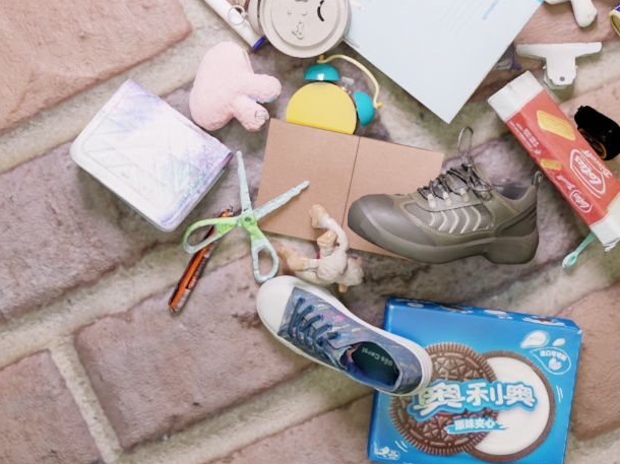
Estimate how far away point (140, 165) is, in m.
1.09
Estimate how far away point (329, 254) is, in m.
1.08
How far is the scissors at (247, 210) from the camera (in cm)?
112.7
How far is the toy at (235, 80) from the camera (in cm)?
111.2
